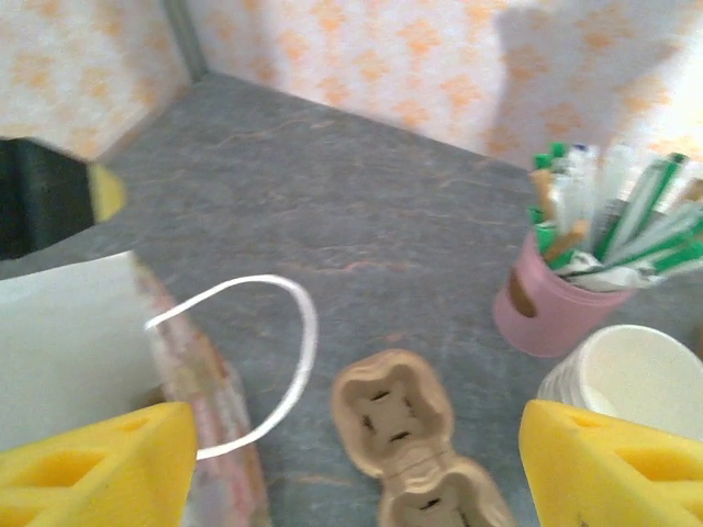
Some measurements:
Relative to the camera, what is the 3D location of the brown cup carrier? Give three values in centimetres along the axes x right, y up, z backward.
[3.7, -15.3, -44.0]

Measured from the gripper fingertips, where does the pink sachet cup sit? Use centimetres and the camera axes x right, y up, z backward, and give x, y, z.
[18.7, -1.8, -33.4]

